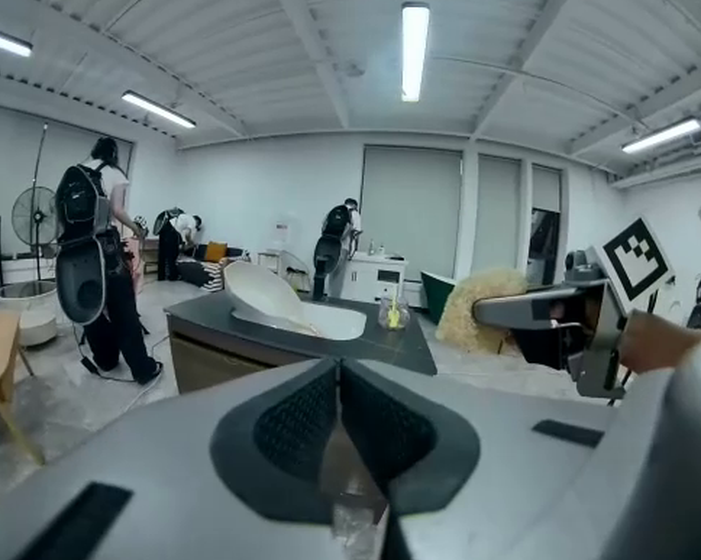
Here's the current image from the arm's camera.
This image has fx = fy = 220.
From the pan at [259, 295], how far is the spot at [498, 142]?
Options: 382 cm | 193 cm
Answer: 382 cm
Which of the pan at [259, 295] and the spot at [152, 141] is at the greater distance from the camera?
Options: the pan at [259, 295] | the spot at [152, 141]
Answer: the spot at [152, 141]
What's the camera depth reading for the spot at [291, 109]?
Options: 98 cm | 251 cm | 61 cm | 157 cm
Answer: 251 cm
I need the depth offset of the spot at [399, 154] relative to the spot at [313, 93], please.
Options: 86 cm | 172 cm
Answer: 86 cm
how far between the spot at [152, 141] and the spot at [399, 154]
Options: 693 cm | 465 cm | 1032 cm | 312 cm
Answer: 465 cm
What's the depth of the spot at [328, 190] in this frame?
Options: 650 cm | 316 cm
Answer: 316 cm
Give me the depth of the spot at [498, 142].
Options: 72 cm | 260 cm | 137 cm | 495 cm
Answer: 260 cm
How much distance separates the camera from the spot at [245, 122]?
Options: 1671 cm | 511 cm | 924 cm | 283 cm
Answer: 283 cm
